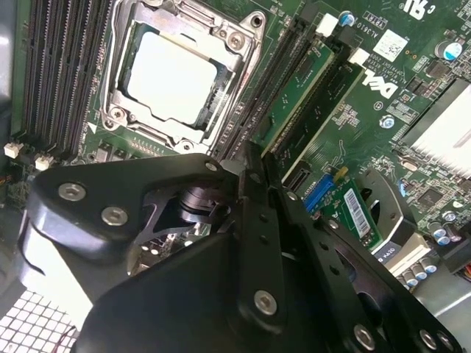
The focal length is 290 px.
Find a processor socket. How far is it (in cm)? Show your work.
Location: (174, 73)
Endpoints: (108, 64), (244, 86)
Size in the image = sqrt((244 - 108)**2 + (86 - 64)**2) = 138 px
True size ~ 7.8 cm
Depth = focal length * true size / size in the image = 290 * 7.8 / 138 = 16.4 cm
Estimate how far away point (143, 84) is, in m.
0.164
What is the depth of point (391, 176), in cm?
18.8
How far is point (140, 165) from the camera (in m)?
0.097
